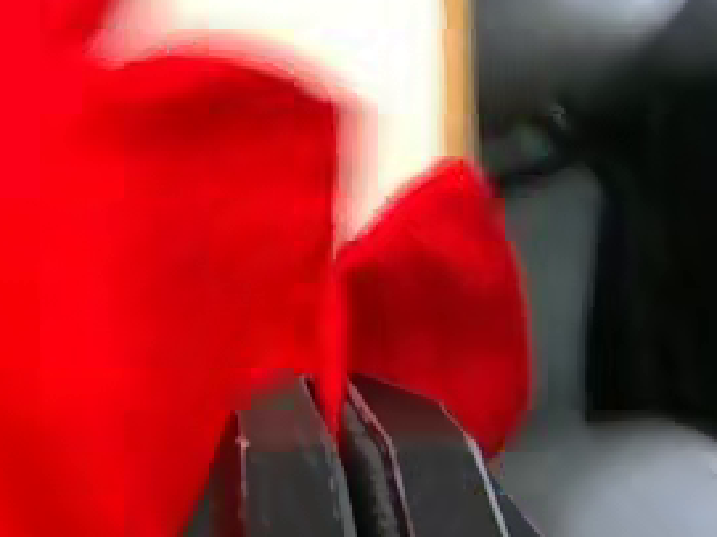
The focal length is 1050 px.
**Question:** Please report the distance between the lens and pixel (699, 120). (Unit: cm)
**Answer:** 43.3 cm

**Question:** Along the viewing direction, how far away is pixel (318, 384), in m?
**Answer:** 0.088 m

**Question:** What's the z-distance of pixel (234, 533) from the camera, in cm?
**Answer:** 6.7 cm

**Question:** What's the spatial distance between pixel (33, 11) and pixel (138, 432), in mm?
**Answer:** 77 mm

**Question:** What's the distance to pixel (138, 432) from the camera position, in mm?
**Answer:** 103 mm

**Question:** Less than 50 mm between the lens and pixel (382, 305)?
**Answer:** no

